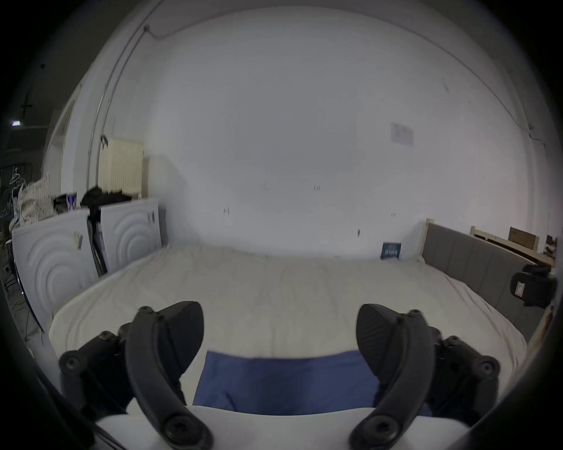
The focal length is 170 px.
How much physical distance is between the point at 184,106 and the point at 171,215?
3.260 ft

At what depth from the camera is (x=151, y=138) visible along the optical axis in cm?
115.3

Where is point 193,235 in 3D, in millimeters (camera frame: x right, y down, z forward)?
(-741, 79, 1275)

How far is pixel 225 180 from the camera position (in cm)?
116.6

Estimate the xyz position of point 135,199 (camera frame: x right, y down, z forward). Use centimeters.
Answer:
(-127.3, -23.2, 107.8)

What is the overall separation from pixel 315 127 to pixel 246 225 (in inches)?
34.49

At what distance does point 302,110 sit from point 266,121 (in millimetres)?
268

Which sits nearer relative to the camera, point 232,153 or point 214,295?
point 214,295

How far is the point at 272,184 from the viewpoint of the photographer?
3.737 feet

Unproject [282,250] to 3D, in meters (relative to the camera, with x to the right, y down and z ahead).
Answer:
(0.003, 0.177, 1.216)

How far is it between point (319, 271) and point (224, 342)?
2.093ft

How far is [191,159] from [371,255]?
1614 mm

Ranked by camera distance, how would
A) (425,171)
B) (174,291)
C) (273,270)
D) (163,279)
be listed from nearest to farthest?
1. (174,291)
2. (163,279)
3. (273,270)
4. (425,171)

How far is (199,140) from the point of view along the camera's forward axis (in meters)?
1.122

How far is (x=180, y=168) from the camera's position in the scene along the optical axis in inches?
46.51

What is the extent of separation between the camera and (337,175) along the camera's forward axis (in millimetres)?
1082

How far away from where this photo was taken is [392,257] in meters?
1.124

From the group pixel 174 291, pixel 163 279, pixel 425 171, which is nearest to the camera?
pixel 174 291

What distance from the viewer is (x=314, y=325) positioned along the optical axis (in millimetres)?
483

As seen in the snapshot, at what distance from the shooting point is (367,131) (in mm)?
991

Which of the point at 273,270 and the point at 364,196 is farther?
the point at 364,196

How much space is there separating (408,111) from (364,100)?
41.5cm

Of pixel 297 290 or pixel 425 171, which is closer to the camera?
pixel 297 290
